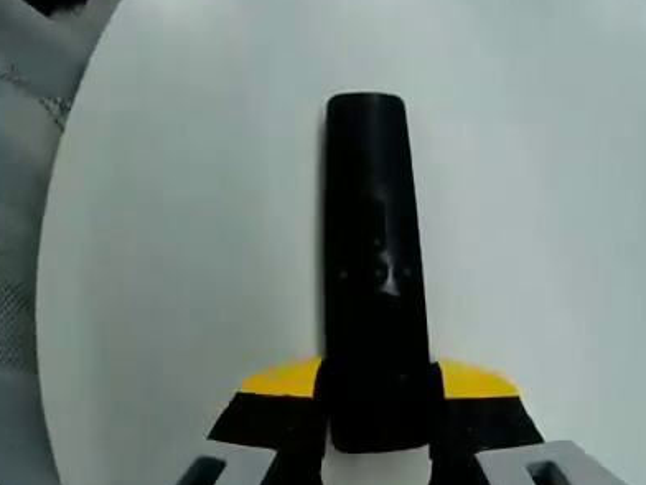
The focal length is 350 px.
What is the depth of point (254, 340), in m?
0.128
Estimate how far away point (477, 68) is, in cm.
19.0
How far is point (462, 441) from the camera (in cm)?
6.1
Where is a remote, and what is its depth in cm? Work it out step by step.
Location: (374, 263)
Edge pixels: (323, 273), (422, 271)
Size in the image = sqrt((422 - 323)^2 + (273 - 271)^2) = 99 px
Real size ≈ 3.7 cm
Depth = focal length * real size / size in the image = 350 * 3.7 / 99 = 13.1 cm
